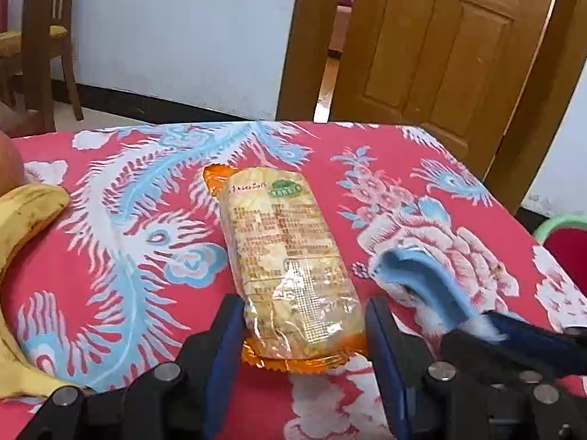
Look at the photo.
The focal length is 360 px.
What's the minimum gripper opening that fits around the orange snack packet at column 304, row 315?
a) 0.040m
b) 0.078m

a)

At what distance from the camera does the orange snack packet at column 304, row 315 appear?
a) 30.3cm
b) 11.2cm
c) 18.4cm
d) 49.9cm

b)

